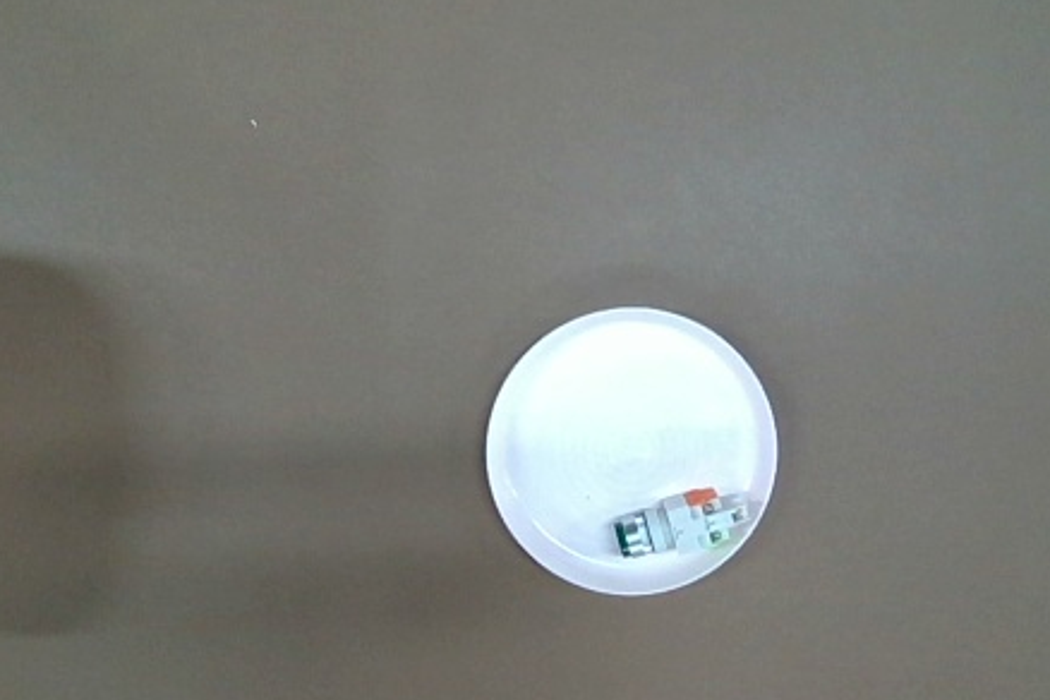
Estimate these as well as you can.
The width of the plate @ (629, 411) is 18 cm.
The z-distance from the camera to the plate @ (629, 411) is 60 cm.
